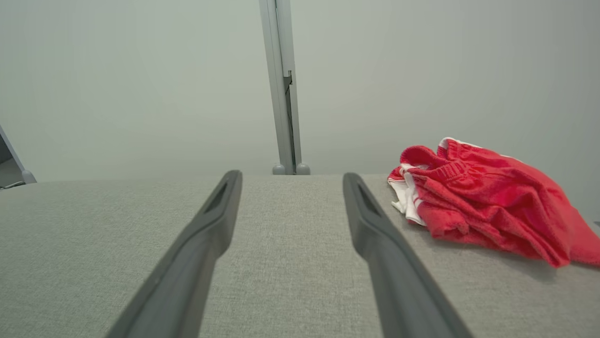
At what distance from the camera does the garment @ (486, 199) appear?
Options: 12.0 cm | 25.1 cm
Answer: 25.1 cm
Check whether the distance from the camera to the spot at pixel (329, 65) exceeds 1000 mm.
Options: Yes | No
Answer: No
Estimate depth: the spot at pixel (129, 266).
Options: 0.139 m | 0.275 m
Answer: 0.275 m
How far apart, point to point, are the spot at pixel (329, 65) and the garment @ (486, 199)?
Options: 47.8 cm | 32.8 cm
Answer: 47.8 cm
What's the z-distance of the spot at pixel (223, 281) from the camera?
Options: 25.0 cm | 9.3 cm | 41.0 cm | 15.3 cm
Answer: 25.0 cm
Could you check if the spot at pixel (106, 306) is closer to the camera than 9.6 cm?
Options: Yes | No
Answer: No
